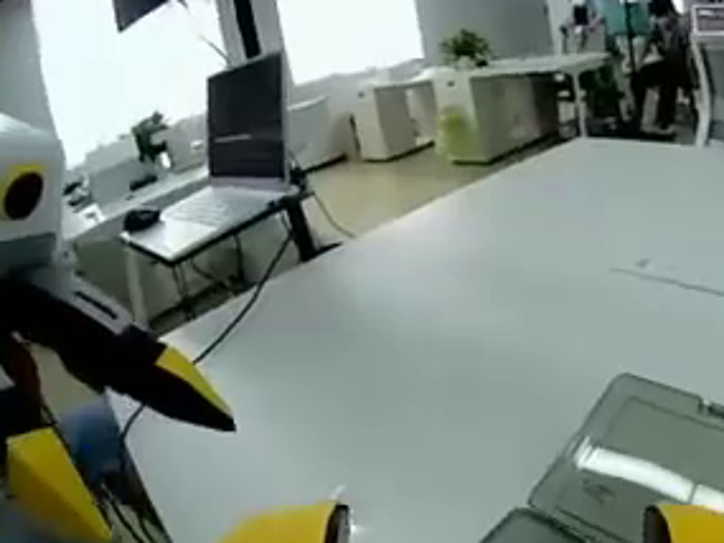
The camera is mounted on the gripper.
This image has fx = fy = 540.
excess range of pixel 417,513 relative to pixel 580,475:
7 cm.
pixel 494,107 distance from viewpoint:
403 cm.
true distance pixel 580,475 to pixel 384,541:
15 cm.
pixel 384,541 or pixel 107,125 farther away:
Pixel 107,125.
